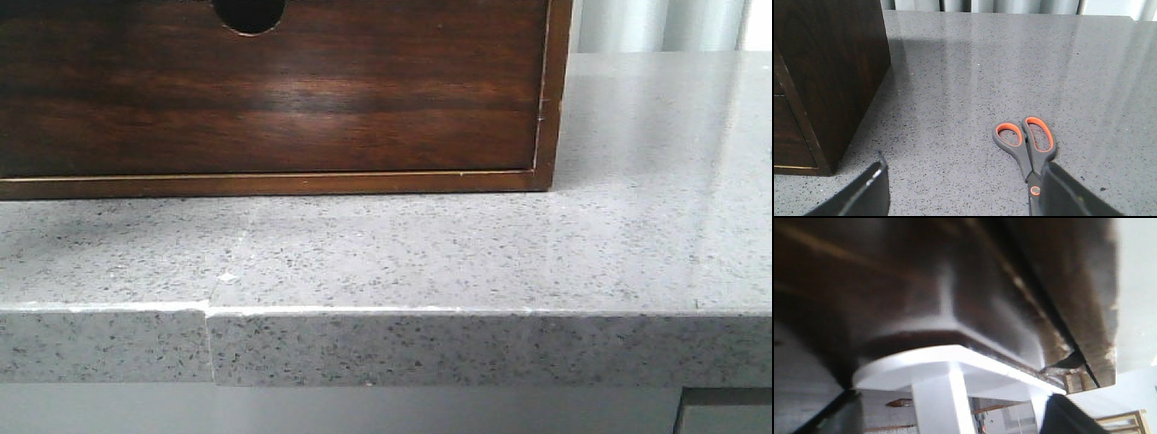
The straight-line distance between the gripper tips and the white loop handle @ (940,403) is 21 millimeters.
